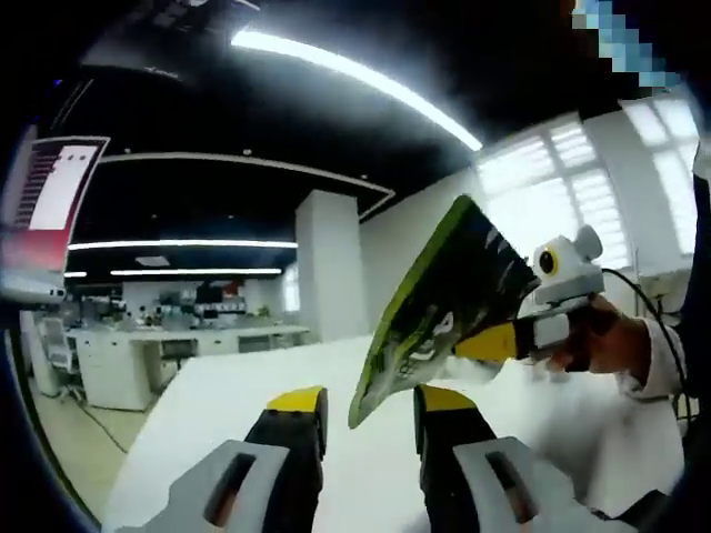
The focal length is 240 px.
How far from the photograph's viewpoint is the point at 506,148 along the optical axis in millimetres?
2162

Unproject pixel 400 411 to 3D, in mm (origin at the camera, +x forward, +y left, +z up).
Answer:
(294, -48, -184)

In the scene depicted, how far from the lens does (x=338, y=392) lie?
1.301 ft

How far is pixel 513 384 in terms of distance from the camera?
0.293 m

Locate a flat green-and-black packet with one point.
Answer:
(444, 305)

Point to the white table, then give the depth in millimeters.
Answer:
(233, 399), 348 millimeters

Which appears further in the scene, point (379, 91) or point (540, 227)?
point (540, 227)

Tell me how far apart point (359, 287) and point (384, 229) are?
1300 mm

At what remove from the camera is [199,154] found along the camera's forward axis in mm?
1801

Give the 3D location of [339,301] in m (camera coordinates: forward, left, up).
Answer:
(2.936, 0.340, -0.256)

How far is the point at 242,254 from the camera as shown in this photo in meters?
4.783

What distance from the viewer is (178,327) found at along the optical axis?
3670mm

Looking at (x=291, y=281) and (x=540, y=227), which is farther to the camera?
(x=291, y=281)

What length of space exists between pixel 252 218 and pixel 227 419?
153.18 inches

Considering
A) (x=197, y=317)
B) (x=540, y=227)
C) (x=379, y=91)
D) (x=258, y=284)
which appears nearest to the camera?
(x=379, y=91)

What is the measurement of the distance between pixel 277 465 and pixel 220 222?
4.312m

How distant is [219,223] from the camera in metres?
3.428

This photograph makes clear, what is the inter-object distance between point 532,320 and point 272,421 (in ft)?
0.607

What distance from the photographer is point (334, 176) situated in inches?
110.83
